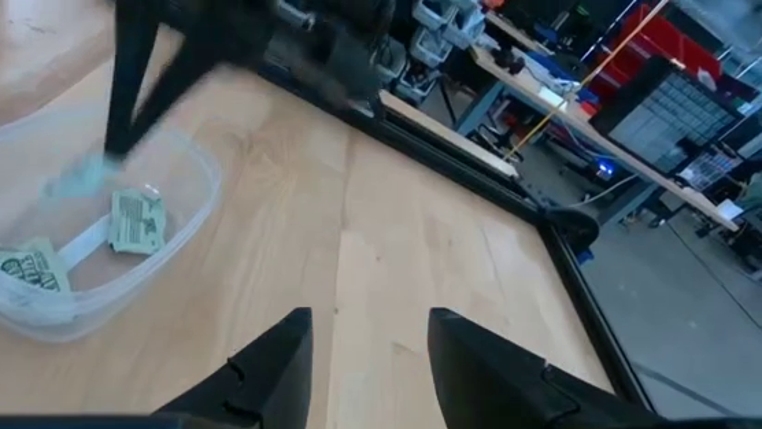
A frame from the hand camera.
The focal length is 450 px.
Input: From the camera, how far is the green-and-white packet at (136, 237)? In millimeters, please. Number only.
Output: 256
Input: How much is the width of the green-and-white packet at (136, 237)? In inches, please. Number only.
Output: 1.2
